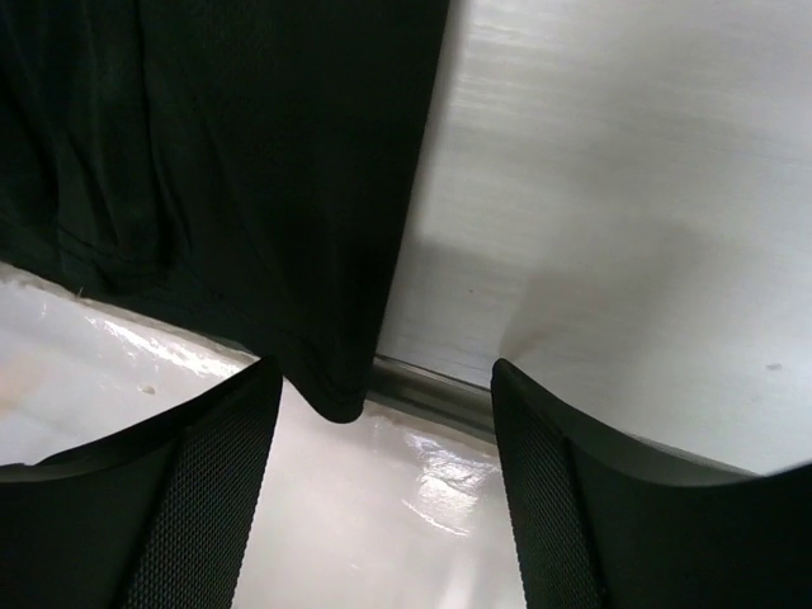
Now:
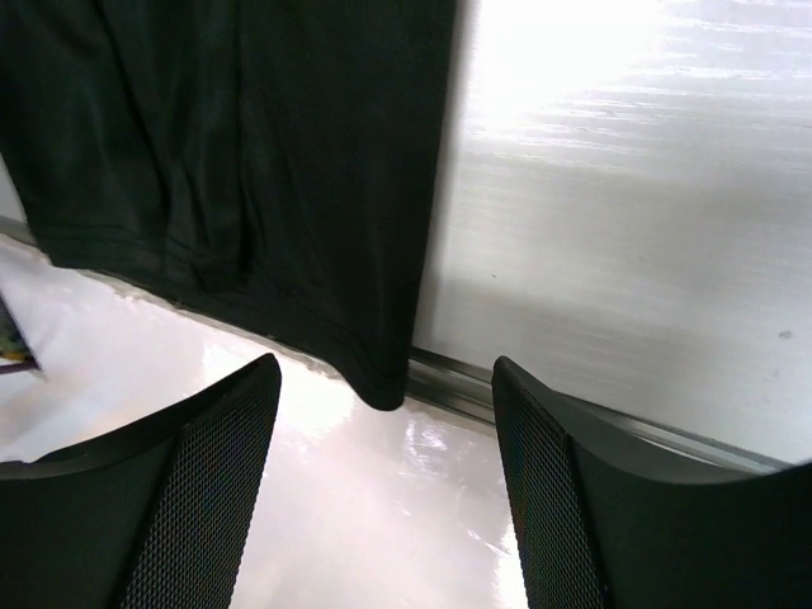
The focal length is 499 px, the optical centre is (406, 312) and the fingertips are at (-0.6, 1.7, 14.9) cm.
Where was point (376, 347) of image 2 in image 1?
[332, 358]
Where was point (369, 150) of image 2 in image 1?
[328, 142]
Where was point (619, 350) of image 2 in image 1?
[598, 369]
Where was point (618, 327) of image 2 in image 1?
[601, 348]
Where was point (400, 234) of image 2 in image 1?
[365, 241]
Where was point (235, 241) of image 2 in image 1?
[150, 238]
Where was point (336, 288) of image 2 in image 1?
[283, 293]
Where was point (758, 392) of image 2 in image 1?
[735, 414]
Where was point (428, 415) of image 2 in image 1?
[388, 419]
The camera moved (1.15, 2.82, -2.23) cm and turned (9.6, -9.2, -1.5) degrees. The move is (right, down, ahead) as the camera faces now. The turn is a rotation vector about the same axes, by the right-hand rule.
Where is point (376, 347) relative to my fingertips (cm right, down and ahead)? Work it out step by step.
Same point in image 1: (332, 358)
Lens distortion: small
Without the rotation = (332, 358) rotated by (-9.6, 9.2, 1.5) degrees = (410, 443)
Parallax in y = 443 − 347 = 96 px
Pixels from centre = 443 − 312 = 131 px
Depth = (focal length × move down − pixels from centre × move ahead) ÷ parallax = (499 × 2.82 − 131 × (-2.23)) ÷ 96 = (1407.18 − (-292.13)) ÷ 96 = 1699.31 ÷ 96 = 17.7 cm
Right of the camera = (x − centre x) × depth ÷ focal length = (376 − 406) × 17.7 ÷ 499 = -1.1 cm
Down from the camera = (y − centre y) × depth ÷ focal length = (347 − 312) × 17.7 ÷ 499 = 1.2 cm
Offset = (right, down, depth) − fingertips = (-1.1, 1.2, 17.7) − (-0.6, 1.7, 14.9) = (-0.5, -0.5, 2.8) cm
Between the fingers? no
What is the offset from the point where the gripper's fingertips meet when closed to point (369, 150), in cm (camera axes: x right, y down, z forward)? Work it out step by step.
Same point in image 1: (328, 142)
Lens distortion: small
Without the rotation = (328, 142) rotated by (-9.6, 9.2, 1.5) degrees = (414, 232)
Parallax in y = 232 − 150 = 82 px
Pixels from centre = 232 − 312 = -80 px
Depth = (focal length × move down − pixels from centre × move ahead) ÷ parallax = (499 × 2.82 − (-80) × (-2.23)) ÷ 82 = (1407.18 − 178.4) ÷ 82 = 1228.78 ÷ 82 = 15.0 cm
Right of the camera = (x − centre x) × depth ÷ focal length = (369 − 406) × 15.0 ÷ 499 = -1.1 cm
Down from the camera = (y − centre y) × depth ÷ focal length = (150 − 312) × 15.0 ÷ 499 = -4.9 cm
Offset = (right, down, depth) − fingertips = (-1.1, -4.9, 15.0) − (-0.6, 1.7, 14.9) = (-0.5, -6.6, 0.1) cm
Between the fingers? no
